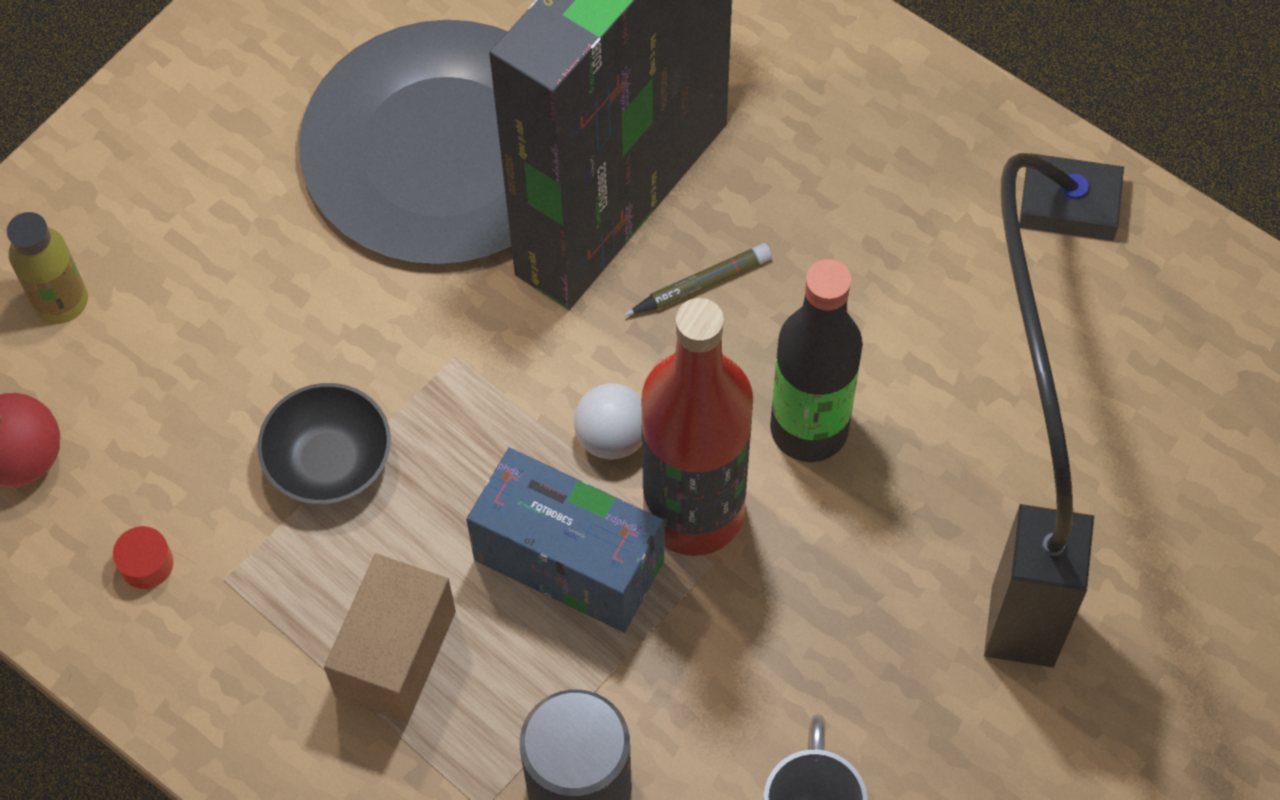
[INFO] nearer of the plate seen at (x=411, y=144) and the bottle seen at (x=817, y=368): The bottle.
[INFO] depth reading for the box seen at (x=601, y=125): 1.68m.
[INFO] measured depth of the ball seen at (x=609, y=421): 1.75m.
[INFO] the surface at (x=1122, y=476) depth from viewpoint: 1.78m.
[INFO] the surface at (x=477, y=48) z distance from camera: 1.95m.
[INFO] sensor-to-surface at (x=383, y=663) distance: 1.65m.
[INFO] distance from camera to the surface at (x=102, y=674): 1.72m.
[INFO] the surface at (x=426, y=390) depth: 1.82m.
